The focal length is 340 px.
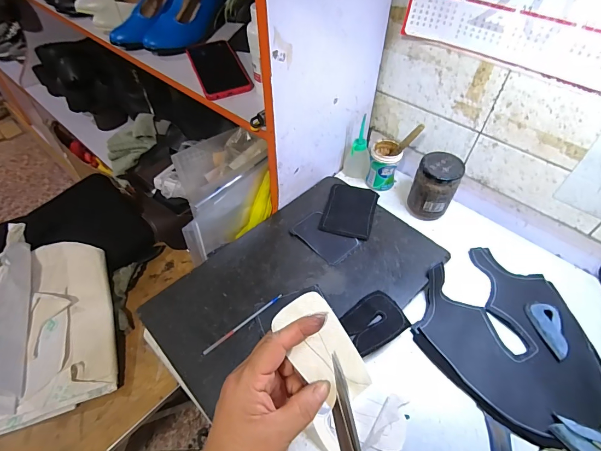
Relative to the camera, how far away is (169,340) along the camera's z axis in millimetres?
439

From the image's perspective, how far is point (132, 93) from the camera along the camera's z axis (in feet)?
2.963

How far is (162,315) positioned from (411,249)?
0.376m

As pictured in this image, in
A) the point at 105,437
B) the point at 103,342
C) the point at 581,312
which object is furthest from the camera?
the point at 103,342

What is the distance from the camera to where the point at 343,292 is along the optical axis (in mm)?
485

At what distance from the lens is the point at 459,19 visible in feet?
1.588

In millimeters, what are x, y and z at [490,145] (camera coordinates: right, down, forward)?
(293, -123, 550)

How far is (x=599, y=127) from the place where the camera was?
44.2 centimetres

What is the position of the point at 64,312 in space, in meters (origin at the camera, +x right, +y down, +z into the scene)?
(-0.501, 0.185, 0.697)

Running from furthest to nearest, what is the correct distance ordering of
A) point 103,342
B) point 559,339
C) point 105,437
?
point 103,342 > point 105,437 > point 559,339

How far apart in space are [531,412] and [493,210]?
1.035 ft

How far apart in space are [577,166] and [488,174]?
0.115 meters

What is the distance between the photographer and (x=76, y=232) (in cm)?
74.2

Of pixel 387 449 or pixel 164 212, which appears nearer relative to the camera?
pixel 387 449

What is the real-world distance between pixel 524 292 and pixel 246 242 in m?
0.417

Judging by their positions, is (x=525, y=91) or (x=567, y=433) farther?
(x=525, y=91)

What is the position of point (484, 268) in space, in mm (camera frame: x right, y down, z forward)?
(276, 65, 527)

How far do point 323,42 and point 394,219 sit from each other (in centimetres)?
28.0

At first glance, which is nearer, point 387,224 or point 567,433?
point 567,433

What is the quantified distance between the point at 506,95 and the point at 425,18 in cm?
15.7

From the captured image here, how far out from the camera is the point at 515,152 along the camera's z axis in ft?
1.734

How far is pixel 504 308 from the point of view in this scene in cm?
49.0

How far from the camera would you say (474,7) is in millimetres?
464
